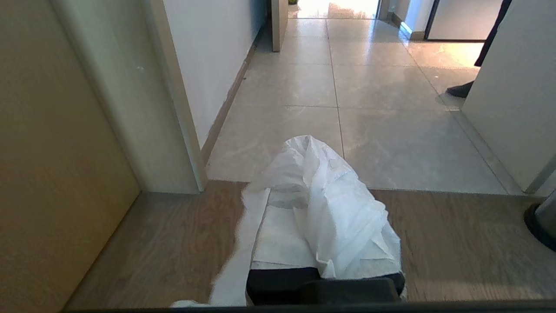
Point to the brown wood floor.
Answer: (x=165, y=243)
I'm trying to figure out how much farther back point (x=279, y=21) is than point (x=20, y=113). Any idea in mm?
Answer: 1445
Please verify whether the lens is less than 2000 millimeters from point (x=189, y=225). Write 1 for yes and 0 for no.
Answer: 1
